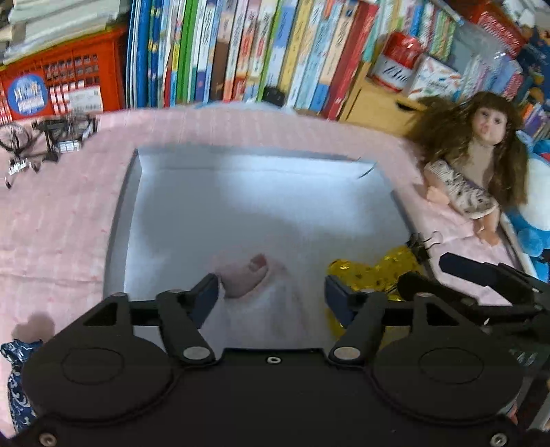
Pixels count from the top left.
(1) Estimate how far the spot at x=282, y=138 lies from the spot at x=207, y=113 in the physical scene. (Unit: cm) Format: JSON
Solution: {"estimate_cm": 12.5}
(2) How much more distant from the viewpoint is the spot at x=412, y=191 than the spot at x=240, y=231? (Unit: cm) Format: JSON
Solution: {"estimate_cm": 11.5}
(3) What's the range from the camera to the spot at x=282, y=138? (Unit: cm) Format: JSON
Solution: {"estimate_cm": 36.0}
